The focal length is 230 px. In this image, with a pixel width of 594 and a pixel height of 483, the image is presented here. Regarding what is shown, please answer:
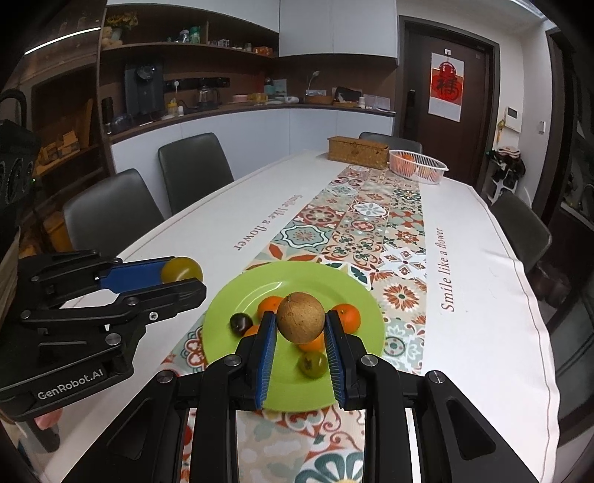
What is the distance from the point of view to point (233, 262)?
0.386 meters

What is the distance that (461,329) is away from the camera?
26.4 centimetres

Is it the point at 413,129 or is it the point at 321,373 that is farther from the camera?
the point at 413,129

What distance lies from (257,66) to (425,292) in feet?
8.018

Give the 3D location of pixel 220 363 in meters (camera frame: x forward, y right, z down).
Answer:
(0.074, -0.030, 0.040)

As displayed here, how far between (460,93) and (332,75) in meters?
1.264

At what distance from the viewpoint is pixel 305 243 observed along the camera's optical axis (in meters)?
0.430

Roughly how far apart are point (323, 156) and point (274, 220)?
0.659 meters

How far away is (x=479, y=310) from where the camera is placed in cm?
28.8

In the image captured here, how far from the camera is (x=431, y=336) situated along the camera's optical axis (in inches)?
10.30

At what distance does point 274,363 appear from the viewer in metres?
0.236

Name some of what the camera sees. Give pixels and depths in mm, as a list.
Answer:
- small green fruit [314, 364]: 212 mm
- round brown fruit [301, 318]: 108 mm
- plate [230, 297]: 298 mm
- dark plum [241, 322]: 254 mm

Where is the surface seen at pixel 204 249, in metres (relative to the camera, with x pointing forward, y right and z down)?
(0.413, -0.185, -0.012)

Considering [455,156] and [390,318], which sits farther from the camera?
[455,156]

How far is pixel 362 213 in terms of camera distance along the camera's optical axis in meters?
0.537

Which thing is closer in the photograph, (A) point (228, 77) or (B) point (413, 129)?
(A) point (228, 77)

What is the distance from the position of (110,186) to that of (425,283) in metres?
1.004

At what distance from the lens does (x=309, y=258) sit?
1.297 feet
